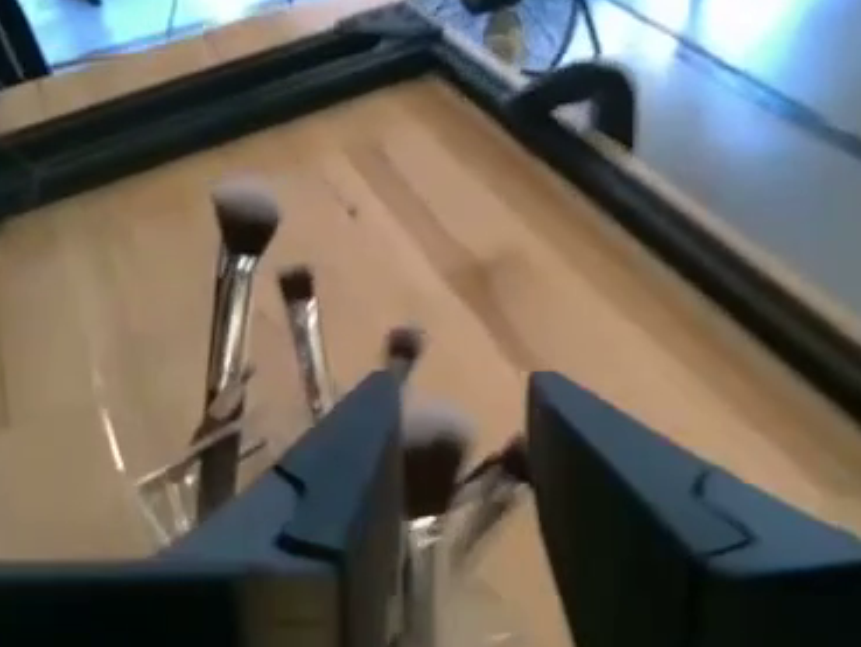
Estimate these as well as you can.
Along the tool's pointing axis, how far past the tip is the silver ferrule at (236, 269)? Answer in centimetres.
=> 13.8
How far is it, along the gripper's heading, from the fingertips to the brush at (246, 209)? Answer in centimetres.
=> 14.0
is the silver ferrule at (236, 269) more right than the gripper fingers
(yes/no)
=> No
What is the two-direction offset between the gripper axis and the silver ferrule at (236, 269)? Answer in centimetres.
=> 6.6 to the left; 3.2 down
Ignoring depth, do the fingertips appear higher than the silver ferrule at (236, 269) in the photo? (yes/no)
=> No
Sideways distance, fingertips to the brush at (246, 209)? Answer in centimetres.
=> 6.2 to the left
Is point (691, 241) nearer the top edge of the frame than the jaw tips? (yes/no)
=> Yes
